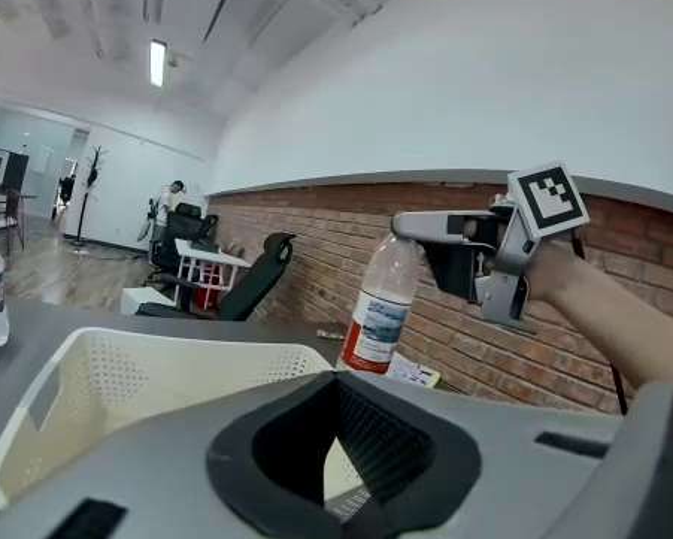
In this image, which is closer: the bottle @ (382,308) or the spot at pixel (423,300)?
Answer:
The bottle @ (382,308)
